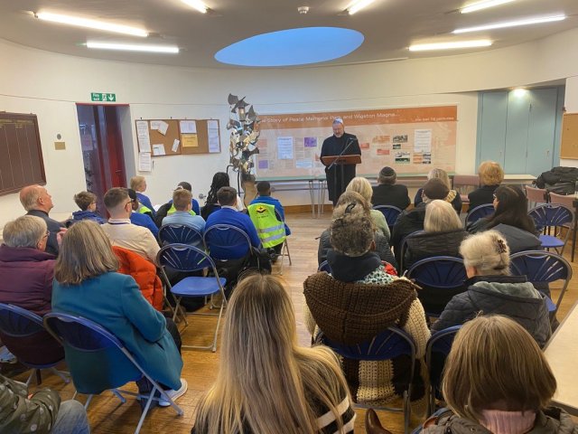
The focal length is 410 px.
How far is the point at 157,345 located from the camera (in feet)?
7.07

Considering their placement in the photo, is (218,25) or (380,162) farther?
(380,162)

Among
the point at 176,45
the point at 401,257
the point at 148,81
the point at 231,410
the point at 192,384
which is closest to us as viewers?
the point at 231,410

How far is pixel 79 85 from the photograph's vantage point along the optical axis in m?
6.67

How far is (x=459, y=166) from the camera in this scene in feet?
27.2

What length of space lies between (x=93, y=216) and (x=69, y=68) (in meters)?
4.21

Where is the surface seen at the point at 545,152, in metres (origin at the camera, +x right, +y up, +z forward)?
(4.95, 1.25, 7.82)

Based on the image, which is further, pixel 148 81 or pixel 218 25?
pixel 148 81

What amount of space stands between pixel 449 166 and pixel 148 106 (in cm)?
607

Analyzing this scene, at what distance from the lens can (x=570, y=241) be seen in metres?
5.86

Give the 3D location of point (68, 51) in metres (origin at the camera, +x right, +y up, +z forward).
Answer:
(-3.38, 2.54, 6.21)

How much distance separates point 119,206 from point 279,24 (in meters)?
3.49

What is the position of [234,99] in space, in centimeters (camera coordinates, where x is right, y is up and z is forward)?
(-100, 216, 742)

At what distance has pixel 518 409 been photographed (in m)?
0.93

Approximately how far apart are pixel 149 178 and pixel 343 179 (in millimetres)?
3734

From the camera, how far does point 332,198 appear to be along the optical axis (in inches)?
285

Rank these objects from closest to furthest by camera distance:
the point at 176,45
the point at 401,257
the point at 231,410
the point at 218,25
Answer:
1. the point at 231,410
2. the point at 401,257
3. the point at 218,25
4. the point at 176,45

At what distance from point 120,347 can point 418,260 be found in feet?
6.25

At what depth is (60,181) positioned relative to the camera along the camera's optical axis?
636cm

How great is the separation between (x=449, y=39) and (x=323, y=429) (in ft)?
22.6

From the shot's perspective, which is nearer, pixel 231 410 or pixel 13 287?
pixel 231 410

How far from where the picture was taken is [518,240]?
8.91ft

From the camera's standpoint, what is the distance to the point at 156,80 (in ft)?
25.4
